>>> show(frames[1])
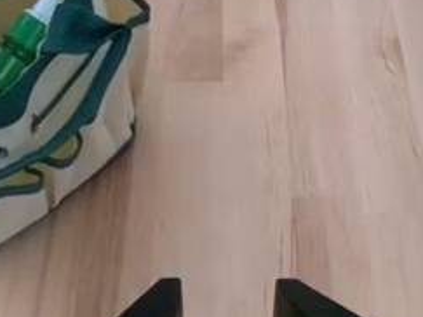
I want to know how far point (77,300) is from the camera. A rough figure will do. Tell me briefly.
The depth of point (77,300) is 343 millimeters.
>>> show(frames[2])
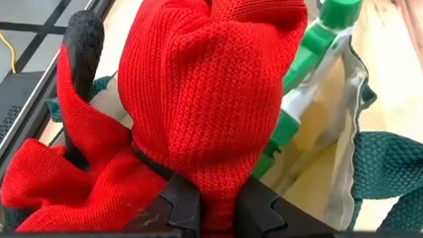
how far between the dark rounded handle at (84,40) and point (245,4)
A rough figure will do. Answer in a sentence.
The vector from the dark rounded handle at (84,40) to point (245,4) has a length of 79 millimeters.
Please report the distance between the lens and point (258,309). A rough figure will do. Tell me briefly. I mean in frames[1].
The distance between the lens and point (258,309) is 338 millimeters.
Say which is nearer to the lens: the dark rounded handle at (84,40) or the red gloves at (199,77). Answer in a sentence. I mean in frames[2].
The nearer to the camera, of the dark rounded handle at (84,40) and the red gloves at (199,77), is the red gloves.
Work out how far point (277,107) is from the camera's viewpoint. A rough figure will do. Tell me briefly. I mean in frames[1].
Point (277,107) has a depth from the camera of 426 millimeters.
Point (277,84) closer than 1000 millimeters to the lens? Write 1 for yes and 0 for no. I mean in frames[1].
1
